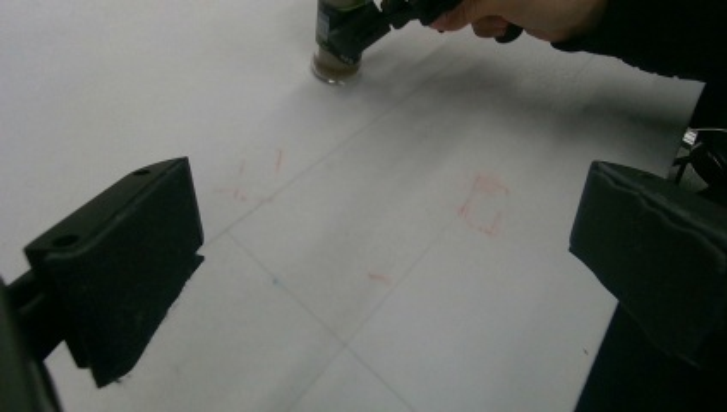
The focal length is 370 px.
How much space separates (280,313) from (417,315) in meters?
0.073

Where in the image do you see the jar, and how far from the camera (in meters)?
(333,66), 0.282 meters

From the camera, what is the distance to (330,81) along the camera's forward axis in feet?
0.961

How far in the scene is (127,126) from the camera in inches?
9.46

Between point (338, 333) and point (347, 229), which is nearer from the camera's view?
point (338, 333)

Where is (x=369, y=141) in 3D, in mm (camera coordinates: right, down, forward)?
(6, -46, 267)

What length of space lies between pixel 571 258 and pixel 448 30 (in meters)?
0.174

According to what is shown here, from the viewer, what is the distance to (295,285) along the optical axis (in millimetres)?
199

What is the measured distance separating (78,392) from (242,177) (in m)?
0.131

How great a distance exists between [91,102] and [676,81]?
0.537 m

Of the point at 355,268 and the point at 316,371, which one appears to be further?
the point at 355,268

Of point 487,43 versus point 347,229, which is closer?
point 347,229

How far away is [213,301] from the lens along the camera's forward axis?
187mm

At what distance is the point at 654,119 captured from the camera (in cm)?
34.5

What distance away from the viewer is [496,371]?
0.191 metres

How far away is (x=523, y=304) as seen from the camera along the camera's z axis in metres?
0.215

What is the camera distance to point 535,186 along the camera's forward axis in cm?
27.0

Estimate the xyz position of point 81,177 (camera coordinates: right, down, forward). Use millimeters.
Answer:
(-163, -16, 214)
